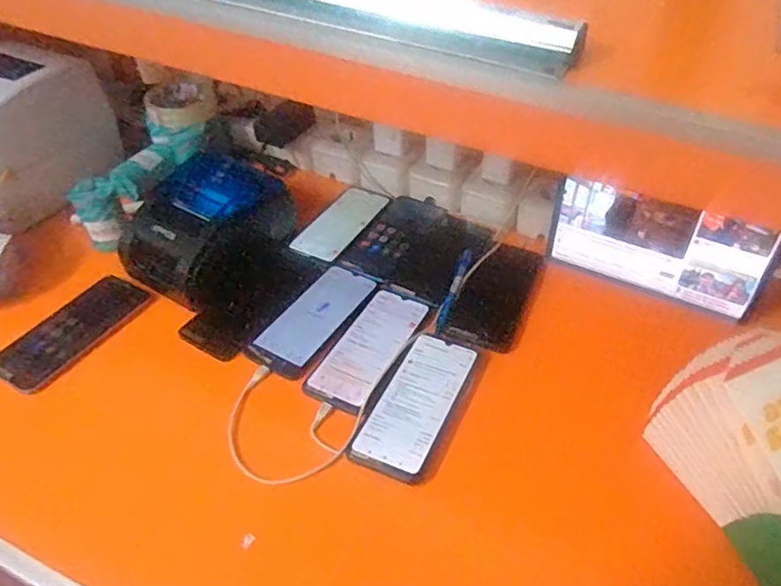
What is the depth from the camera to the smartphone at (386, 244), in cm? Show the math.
Edges: (429, 202), (363, 273)
Real size across the view ≈ 12.8 cm
Size in pixels = sqrt((429 - 363)^2 + (273 - 202)^2) = 97 px
Focal length ≈ 600 px
Distance from the camera = focal length * real size / size in pixels = 600 * 12.8 / 97 = 79.2 cm
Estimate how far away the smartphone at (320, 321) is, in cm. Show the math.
Edges: (352, 271), (268, 367)
Real size across the view ≈ 14.7 cm
Size in pixels = sqrt((352 - 268)^2 + (367 - 271)^2) = 128 px
Distance from the camera = focal length * real size / size in pixels = 600 * 14.7 / 128 = 68.9 cm
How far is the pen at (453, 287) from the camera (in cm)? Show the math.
Edges: (470, 250), (435, 332)
Real size across the view ≈ 10.7 cm
Size in pixels = sqrt((470 - 435)^2 + (332 - 250)^2) = 89 px
Distance from the camera = focal length * real size / size in pixels = 600 * 10.7 / 89 = 72.1 cm
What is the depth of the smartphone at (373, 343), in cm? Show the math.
Edges: (403, 295), (325, 402)
Real size across the view ≈ 14.6 cm
Size in pixels = sqrt((403 - 325)^2 + (402 - 295)^2) = 132 px
Distance from the camera = focal length * real size / size in pixels = 600 * 14.6 / 132 = 66.4 cm
